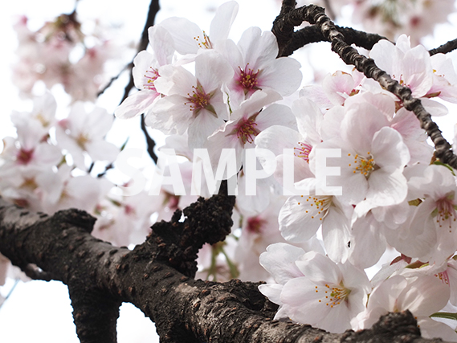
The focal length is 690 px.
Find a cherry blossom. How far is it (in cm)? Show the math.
Position in the image: (321, 292)
Edges: (260, 291), (367, 294)
Apparent size = √((367 − 260)² + (294 − 291)²) = 107 px
Actual size ≈ 3.8 cm
Depth = focal length × actual size ÷ apparent size = 690 × 3.8 ÷ 107 = 24.5 cm
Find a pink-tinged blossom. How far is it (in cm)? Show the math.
Position in the image: (368, 159)
Edges: (357, 103), (377, 206)
Apparent size = √((377 − 357)² + (206 − 103)²) = 105 px
Actual size ≈ 3.5 cm
Depth = focal length × actual size ÷ apparent size = 690 × 3.5 ÷ 105 = 23.0 cm
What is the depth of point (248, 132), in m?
0.278
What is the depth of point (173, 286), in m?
0.287
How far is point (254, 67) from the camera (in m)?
0.281
